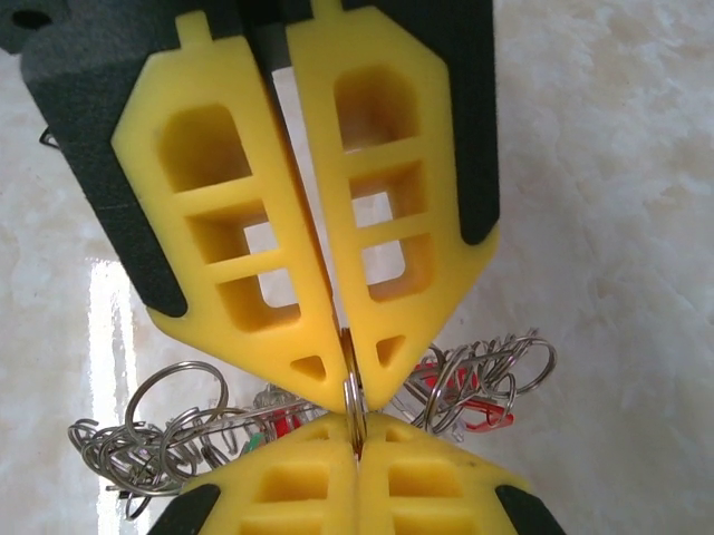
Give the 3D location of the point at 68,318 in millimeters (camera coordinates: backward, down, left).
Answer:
(-251, 27, 166)

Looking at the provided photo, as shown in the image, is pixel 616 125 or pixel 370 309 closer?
pixel 370 309

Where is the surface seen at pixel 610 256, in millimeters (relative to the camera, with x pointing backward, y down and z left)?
(-296, -10, -172)

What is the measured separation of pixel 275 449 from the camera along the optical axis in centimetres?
7.4

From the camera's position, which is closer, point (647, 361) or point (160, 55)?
point (160, 55)

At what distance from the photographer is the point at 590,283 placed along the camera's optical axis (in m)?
0.29

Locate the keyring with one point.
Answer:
(354, 399)

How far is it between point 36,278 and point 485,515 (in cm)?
28.9

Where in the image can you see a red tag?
[482, 418]

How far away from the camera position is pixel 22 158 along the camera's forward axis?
0.930 feet

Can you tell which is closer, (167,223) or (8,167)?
(167,223)

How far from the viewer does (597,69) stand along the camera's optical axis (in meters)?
0.36

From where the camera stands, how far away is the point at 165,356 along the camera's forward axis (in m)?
0.25

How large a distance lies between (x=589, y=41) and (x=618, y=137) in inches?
3.85

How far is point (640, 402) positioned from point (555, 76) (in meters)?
0.25

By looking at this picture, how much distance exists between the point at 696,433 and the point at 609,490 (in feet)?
0.22

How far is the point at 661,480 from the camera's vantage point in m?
0.25

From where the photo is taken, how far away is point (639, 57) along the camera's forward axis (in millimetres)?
364

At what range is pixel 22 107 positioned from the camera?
0.973 ft
